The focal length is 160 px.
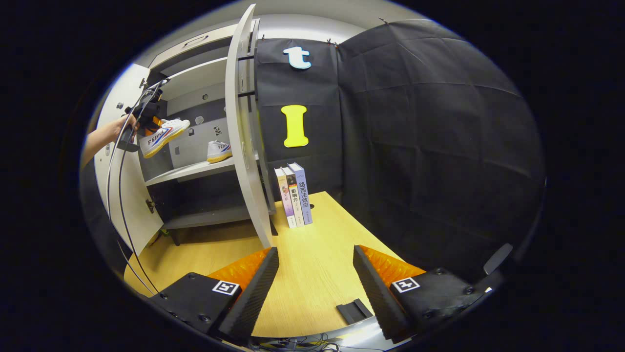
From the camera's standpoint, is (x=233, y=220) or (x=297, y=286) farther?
(x=233, y=220)

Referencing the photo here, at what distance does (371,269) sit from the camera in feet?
0.294

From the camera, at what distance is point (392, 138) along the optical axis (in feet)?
2.167

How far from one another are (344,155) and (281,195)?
604 mm

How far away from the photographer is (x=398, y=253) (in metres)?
0.730

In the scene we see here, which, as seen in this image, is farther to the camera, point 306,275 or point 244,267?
point 306,275

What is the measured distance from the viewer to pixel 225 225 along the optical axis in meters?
0.594

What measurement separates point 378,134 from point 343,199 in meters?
0.567

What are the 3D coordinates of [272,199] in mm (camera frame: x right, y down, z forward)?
(-129, 71, 483)

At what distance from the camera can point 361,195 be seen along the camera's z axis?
0.936m

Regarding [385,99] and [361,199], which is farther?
[361,199]

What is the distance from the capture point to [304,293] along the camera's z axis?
277 millimetres

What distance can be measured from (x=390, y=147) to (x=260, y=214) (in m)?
0.683

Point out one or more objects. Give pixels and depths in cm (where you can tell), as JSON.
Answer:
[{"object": "shelf", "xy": [196, 170], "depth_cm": 39.1}, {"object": "small black block", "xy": [355, 310]}, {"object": "wooden floor", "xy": [312, 244], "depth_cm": 46.8}]

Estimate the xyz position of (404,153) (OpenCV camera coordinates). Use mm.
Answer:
(427, -141, 626)

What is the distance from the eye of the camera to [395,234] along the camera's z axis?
74.6 centimetres

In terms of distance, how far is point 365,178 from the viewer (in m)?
0.882

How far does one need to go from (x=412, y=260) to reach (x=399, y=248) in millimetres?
133
